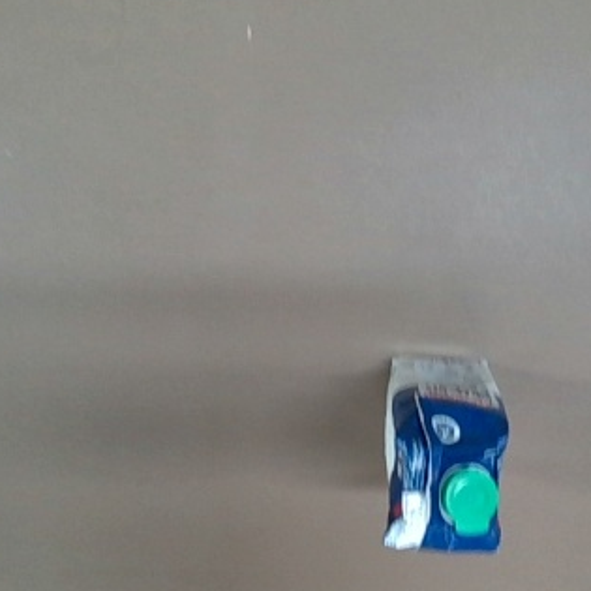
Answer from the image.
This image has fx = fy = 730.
[request] distance from camera to the green cap? Round it.
[reply] Maybe 40 cm.
[request] What width must the gripper clear to close on the green cap? Round it.
[reply] About 3 cm, judging by the image.
